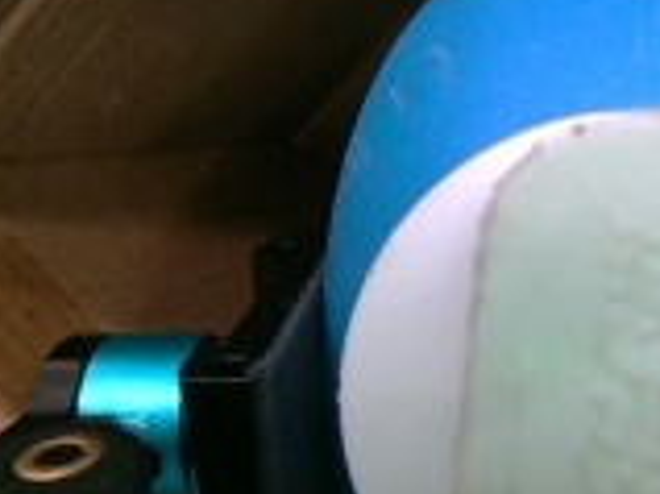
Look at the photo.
Of the spot at (321,197) and the blue-and-white bottle seen at (633,417), the camera is farther from the spot at (321,197).
From the viewpoint of this photo, the spot at (76,31) is 4.7 inches away.
The distance separating the spot at (292,22) and the blue-and-white bottle seen at (633,417) is roughly 5.1 inches.
In this image, the depth of the spot at (292,22) is roughly 6.9 inches.
The distance between the lens and the spot at (520,325) is 2.6 inches.
From the viewpoint of this photo, the spot at (280,22) is 6.7 inches away.
The spot at (6,172) lies at roughly 5.2 inches from the camera.
